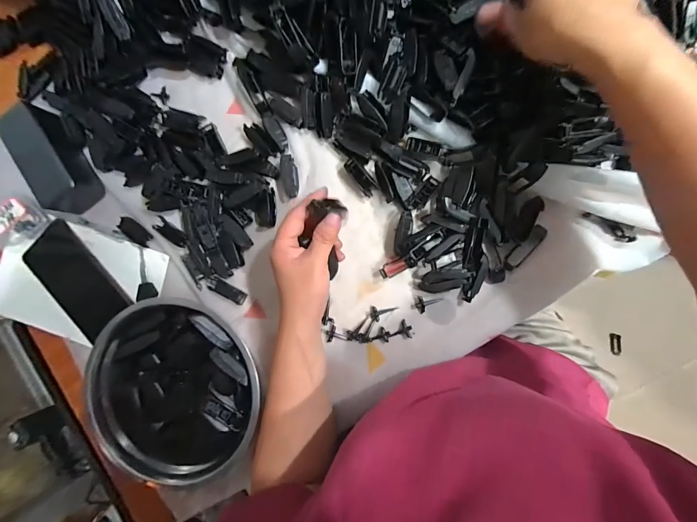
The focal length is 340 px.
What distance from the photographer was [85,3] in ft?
1.27

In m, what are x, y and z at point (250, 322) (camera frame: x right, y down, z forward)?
(-0.119, 0.074, 0.417)

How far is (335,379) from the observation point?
39.6cm

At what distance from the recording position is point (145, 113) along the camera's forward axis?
16.42 inches

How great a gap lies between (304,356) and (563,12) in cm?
34.8

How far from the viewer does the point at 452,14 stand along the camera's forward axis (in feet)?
1.14

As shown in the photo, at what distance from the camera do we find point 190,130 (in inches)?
16.39

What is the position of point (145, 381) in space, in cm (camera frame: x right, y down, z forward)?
(-23.7, 14.0, 40.0)

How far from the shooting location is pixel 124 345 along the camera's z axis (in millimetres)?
395

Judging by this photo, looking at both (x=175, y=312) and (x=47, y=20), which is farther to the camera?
(x=47, y=20)

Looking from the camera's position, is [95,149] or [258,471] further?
[95,149]

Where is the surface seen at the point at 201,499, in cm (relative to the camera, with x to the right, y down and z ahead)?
(-19.0, 30.9, 44.4)

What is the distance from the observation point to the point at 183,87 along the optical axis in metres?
0.43

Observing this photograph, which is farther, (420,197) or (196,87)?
(196,87)

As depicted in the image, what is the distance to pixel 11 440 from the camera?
84.8 centimetres

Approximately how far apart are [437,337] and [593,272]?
176 mm

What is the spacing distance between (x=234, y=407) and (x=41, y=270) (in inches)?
12.13

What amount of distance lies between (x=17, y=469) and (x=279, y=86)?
1144 millimetres

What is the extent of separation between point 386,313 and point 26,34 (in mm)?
621

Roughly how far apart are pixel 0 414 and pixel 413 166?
1.57 m

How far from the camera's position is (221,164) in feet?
1.36
